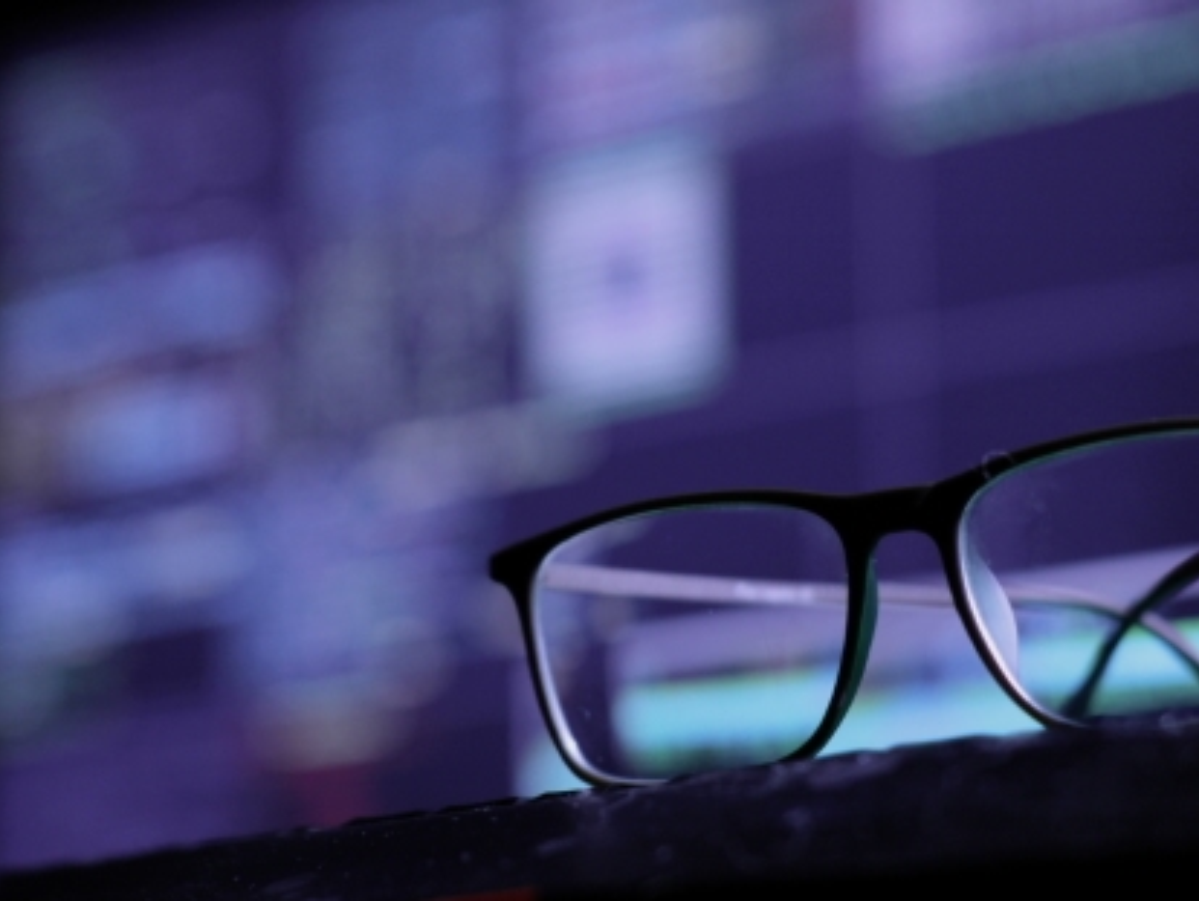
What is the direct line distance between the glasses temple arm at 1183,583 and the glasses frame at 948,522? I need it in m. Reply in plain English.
That's roughly 0.071 m.
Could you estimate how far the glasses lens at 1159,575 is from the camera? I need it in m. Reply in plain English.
It's about 0.453 m away.
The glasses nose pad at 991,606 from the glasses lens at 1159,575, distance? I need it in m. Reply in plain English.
approx 0.080 m
